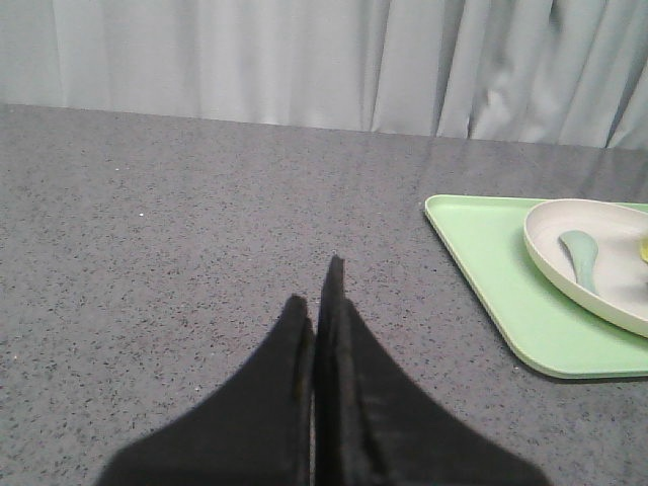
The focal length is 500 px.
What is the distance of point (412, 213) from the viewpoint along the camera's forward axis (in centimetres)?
56.3

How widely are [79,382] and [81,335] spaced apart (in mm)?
42

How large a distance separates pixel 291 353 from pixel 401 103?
2.337ft

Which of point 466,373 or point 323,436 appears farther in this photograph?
point 466,373

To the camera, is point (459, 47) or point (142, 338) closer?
point (142, 338)

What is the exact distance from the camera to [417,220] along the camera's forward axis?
0.550m

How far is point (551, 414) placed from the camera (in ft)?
1.111

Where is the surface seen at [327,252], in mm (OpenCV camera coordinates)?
(3, 31, 471)

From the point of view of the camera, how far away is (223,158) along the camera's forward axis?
62.6 cm

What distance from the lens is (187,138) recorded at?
668mm

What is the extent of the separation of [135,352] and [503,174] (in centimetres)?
54.2

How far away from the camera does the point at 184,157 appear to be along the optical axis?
61.5 cm

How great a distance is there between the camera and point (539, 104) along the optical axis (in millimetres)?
806

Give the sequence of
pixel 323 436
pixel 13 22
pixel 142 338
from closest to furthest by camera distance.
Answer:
pixel 323 436
pixel 142 338
pixel 13 22

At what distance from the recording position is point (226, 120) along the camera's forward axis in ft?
2.443

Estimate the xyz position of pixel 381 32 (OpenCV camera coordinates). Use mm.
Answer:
(80, -266, 708)

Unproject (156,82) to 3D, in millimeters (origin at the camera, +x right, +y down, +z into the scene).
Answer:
(-237, -194, 703)

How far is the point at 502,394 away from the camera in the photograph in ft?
1.141

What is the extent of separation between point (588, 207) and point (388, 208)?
229 mm

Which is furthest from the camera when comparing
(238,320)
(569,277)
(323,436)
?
(569,277)

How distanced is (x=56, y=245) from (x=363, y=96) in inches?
18.96

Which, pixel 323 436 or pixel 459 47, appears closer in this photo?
pixel 323 436

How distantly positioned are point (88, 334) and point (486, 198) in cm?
44.4
